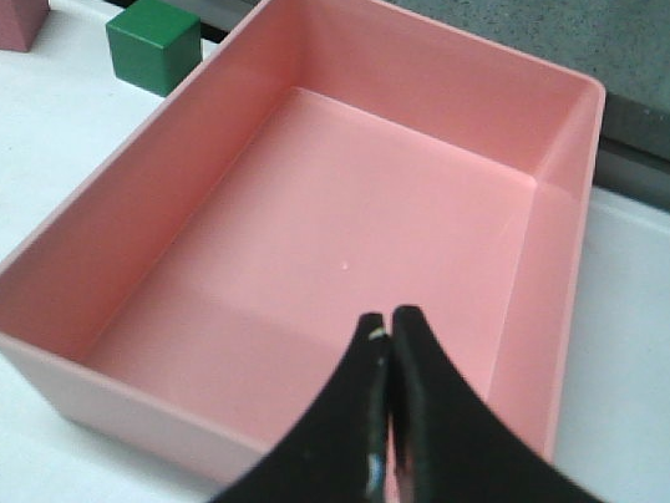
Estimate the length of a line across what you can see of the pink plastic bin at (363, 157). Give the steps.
Real span ≈ 23.7 cm
Edge pixels: (101, 167), (566, 338)
Apparent span = sqrt((566 - 101)^2 + (338 - 167)^2) = 495 px
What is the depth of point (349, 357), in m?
0.093
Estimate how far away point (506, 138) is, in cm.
48.0
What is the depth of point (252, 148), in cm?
45.5
